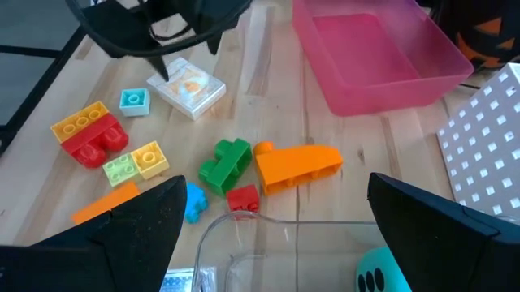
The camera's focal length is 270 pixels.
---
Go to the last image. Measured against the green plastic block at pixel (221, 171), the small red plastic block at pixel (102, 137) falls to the left in the image.
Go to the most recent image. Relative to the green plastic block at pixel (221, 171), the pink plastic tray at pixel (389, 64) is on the right in the image.
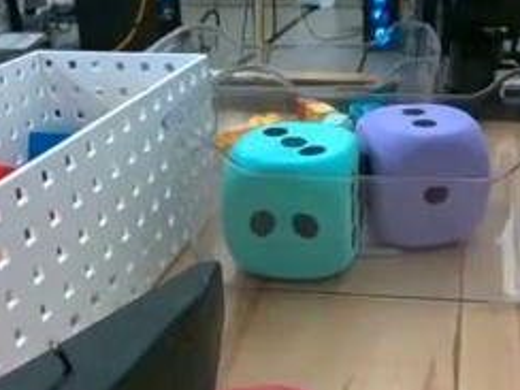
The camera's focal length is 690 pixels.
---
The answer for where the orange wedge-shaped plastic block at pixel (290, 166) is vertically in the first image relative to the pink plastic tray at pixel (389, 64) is down.
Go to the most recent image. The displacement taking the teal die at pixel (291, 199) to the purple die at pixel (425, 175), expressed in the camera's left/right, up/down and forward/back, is 9 cm to the right, 1 cm up and 4 cm forward.
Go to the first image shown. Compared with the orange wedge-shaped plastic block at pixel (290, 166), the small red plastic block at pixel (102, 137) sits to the left in the photo.
